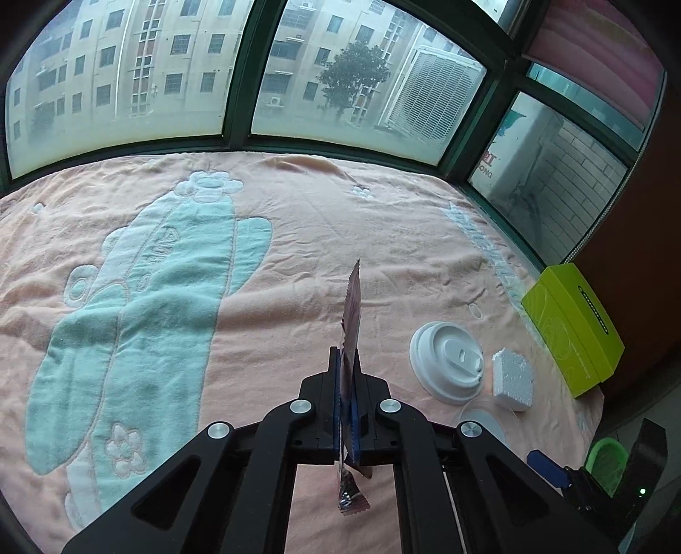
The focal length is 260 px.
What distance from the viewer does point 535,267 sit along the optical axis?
0.521 metres

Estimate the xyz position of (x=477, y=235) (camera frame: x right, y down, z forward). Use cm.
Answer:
(29.3, -11.7, 49.6)

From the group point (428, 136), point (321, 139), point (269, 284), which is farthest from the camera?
point (428, 136)

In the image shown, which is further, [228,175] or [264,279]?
[228,175]

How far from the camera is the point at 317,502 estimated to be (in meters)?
0.134

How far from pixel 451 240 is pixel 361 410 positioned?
41.2cm

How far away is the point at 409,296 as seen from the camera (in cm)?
29.5

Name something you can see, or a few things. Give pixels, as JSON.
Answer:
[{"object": "wide window", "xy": [127, 73]}]

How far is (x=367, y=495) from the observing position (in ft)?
0.474

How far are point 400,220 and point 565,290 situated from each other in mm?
297

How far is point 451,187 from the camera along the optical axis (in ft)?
2.053

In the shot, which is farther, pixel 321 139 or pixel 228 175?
pixel 321 139

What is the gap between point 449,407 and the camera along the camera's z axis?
0.695ft

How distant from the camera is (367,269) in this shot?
0.303 meters

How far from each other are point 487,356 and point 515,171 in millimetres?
880

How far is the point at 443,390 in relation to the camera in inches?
8.33

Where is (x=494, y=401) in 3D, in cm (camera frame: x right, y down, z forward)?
(16.6, 11.9, 22.7)

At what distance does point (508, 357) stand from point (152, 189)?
0.505 metres
